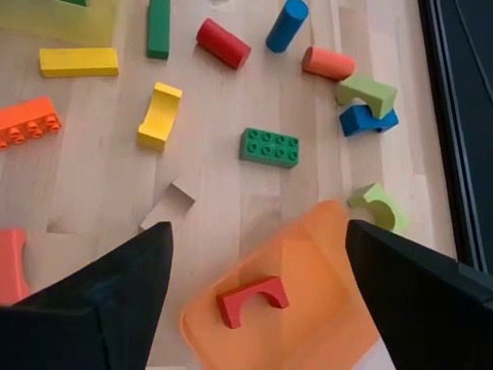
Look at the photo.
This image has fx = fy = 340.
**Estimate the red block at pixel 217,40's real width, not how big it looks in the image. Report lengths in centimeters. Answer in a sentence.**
The width across the red block at pixel 217,40 works out to 3.0 centimeters.

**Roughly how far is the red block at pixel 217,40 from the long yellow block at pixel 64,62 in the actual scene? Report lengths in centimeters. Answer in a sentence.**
The distance separating the red block at pixel 217,40 and the long yellow block at pixel 64,62 is roughly 16.7 centimeters.

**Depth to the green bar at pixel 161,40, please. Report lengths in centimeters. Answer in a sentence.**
The camera sees the green bar at pixel 161,40 at a depth of 37.7 centimeters.

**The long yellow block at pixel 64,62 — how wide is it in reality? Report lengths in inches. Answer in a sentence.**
Measured across, the long yellow block at pixel 64,62 comes to 1.1 inches.

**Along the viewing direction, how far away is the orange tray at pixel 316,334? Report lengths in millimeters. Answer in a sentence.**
The orange tray at pixel 316,334 lies at roughly 350 millimeters from the camera.

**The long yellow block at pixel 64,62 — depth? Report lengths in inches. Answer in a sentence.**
The camera is separated from the long yellow block at pixel 64,62 by 13.4 inches.

